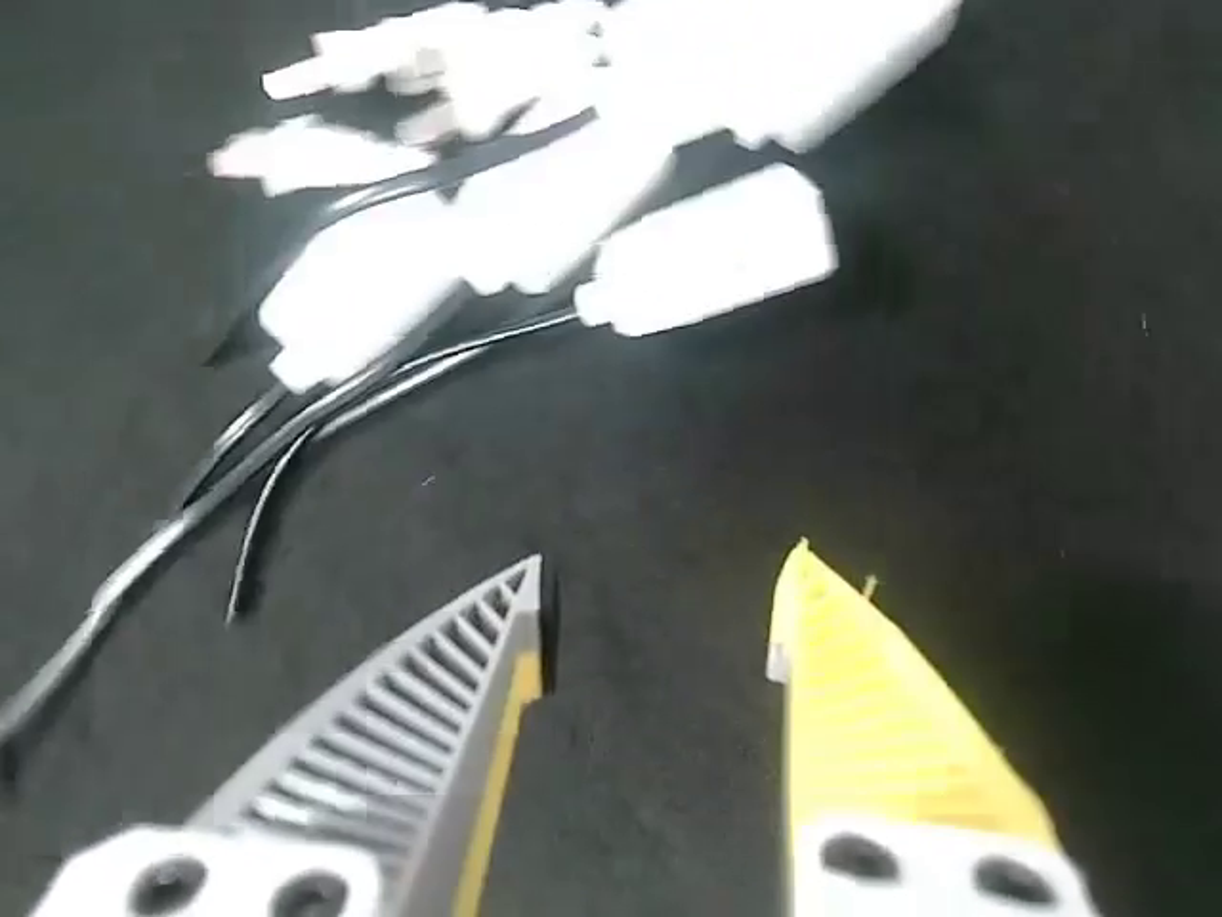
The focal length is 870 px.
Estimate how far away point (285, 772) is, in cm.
8.6
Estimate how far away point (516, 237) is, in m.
0.21
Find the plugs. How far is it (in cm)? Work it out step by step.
Location: (707, 258)
Edge pixels: (576, 298), (825, 212)
Apparent size = sqrt((825 - 576)**2 + (298 - 212)**2) = 263 px
Physical size ~ 6.3 cm
Depth = focal length * physical size / apparent size = 870 * 6.3 / 263 = 20.8 cm
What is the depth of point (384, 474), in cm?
22.5
